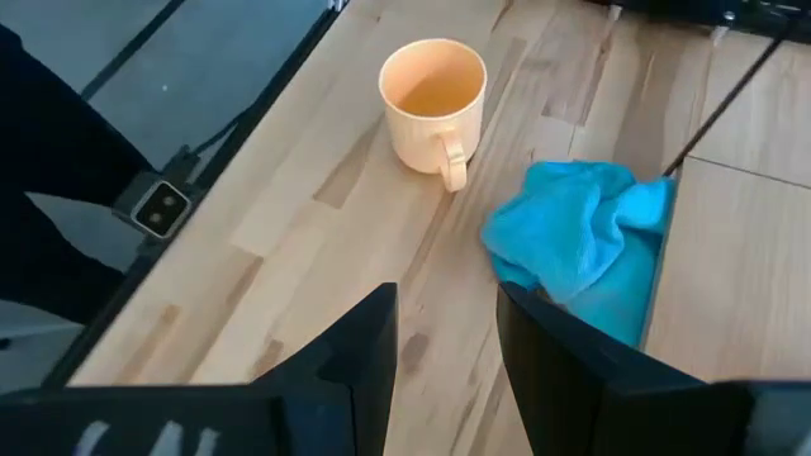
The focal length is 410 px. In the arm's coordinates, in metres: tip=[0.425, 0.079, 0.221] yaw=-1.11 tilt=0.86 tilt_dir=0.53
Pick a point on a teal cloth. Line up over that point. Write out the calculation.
Teal cloth: at (583, 247)
Going straight down, the gripper lands at: (451, 394)
Gap right in the image ≈ 0.101 m
Gap up in the image ≈ 0.096 m
Image right, in the arm's axes = (cos(yaw), sin(yaw)) = (cos(-1.11), sin(-1.11)) = (0.445, -0.896)
Image up, in the arm's axes = (-sin(yaw), cos(yaw)) = (0.896, 0.445)
Move = gap right × image right + gap up × image up = 0.101 × (0.445, -0.896) + 0.096 × (0.896, 0.445) = (0.131, -0.048) m
New position = tip + move = (0.425, 0.079) + (0.131, -0.048) = (0.556, 0.031) m
Distance to move = √(0.131² + (-0.048)²) = 0.140 m
Lined up before moving (within 0.02 m)? 0.140 ≥ 0.02, so no
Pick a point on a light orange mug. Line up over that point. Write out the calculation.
Light orange mug: at (434, 94)
Going straight down, the gripper lands at: (451, 394)
Gap right in the image ≈ -0.007 m
Gap up in the image ≈ 0.248 m
Image right, in the arm's axes = (cos(yaw), sin(yaw)) = (cos(-1.11), sin(-1.11)) = (0.445, -0.896)
Image up, in the arm's axes = (-sin(yaw), cos(yaw)) = (0.896, 0.445)
Move = gap right × image right + gap up × image up = -0.007 × (0.445, -0.896) + 0.248 × (0.896, 0.445) = (0.219, 0.117) m
New position = tip + move = (0.425, 0.079) + (0.219, 0.117) = (0.644, 0.196) m
Distance to move = √(0.219² + 0.117²) = 0.248 m
Lined up before moving (within 0.02 m)? 0.248 ≥ 0.02, so no
